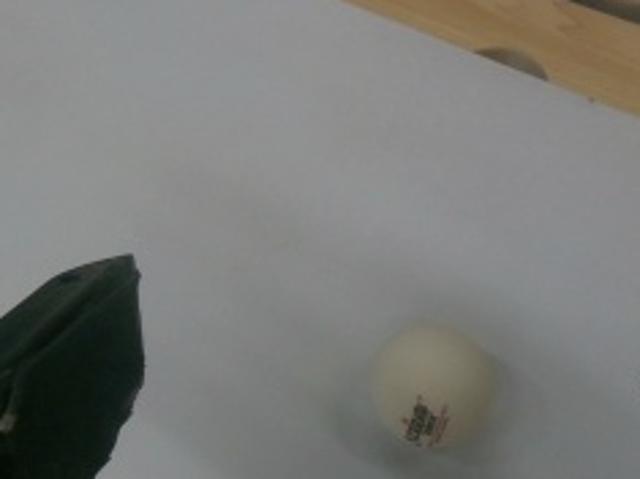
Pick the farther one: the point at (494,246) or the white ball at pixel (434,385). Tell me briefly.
The point at (494,246) is deeper.

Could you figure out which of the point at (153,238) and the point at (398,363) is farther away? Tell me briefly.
Probably the point at (153,238).

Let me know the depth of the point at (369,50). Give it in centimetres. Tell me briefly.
About 31.2 centimetres.

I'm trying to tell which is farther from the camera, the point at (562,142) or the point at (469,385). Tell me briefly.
I think the point at (562,142).

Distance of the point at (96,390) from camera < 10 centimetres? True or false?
True.

